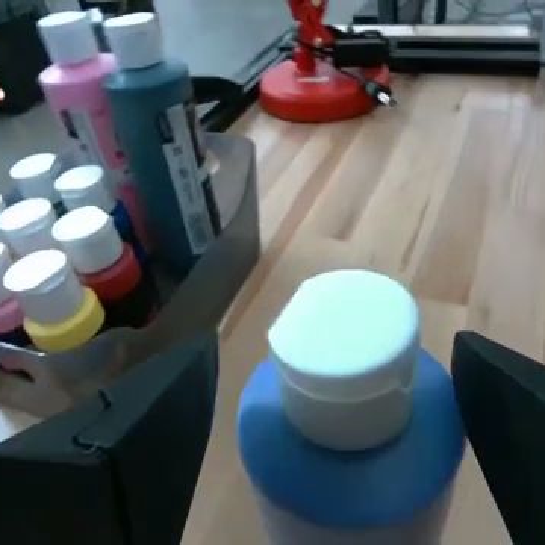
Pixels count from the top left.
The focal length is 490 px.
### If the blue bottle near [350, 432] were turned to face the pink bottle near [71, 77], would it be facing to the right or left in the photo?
left

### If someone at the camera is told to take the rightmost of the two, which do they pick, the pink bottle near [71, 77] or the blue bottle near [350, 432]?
the blue bottle

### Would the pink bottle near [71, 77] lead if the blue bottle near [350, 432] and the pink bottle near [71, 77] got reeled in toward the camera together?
no

